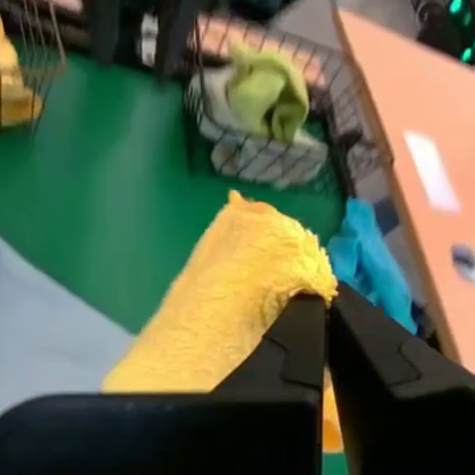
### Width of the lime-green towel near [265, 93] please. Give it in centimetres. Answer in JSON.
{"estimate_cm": 9.8}

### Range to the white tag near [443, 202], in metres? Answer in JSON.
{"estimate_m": 0.805}

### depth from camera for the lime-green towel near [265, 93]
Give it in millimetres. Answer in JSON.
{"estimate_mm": 497}

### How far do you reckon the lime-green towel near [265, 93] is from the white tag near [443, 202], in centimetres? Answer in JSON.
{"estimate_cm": 46.2}

